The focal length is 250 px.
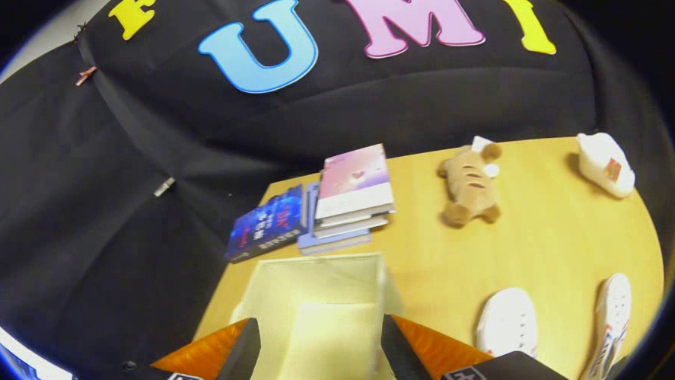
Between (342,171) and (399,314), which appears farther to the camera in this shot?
(342,171)

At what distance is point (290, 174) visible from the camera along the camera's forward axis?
0.946 meters

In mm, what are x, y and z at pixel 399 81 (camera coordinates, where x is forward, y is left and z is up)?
(626, -176, 351)

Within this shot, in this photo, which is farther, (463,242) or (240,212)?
(240,212)

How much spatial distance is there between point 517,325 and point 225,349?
0.378 metres

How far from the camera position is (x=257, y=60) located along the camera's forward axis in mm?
618

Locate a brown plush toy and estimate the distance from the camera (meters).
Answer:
(471, 185), 0.462 meters

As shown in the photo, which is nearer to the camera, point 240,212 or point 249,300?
point 249,300

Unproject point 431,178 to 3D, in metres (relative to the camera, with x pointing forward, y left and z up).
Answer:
(0.632, -0.248, 0.040)

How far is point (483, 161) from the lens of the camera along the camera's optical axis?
1.732 feet

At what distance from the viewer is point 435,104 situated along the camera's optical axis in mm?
653

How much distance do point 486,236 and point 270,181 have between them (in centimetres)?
81.5

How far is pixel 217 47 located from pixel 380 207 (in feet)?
2.333

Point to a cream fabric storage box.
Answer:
(317, 295)

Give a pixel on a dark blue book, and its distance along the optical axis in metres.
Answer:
(269, 226), 0.605 metres

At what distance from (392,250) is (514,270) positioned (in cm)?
25.2

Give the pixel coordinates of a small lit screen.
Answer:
[33, 368]

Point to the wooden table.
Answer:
(549, 241)

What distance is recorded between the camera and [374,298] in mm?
368

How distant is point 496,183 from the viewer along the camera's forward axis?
52.0 cm

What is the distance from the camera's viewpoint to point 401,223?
1.765 ft

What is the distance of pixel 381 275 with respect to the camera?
10.17 inches
